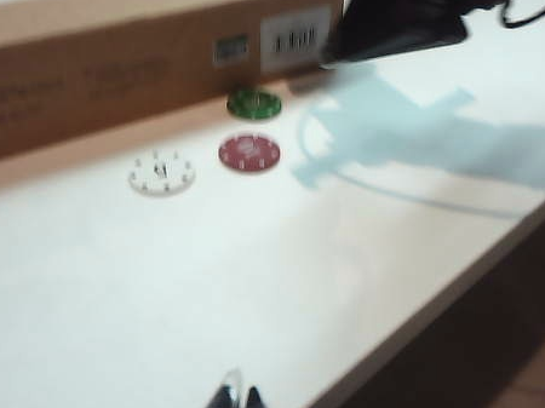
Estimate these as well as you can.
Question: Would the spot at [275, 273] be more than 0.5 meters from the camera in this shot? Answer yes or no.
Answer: No.

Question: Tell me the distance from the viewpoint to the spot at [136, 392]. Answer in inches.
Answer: 8.6

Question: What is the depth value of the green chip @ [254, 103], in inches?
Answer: 15.1

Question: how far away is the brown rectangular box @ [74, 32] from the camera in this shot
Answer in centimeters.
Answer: 31.0

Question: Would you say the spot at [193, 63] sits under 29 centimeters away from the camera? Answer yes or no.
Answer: No.

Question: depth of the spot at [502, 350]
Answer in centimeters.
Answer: 109.4

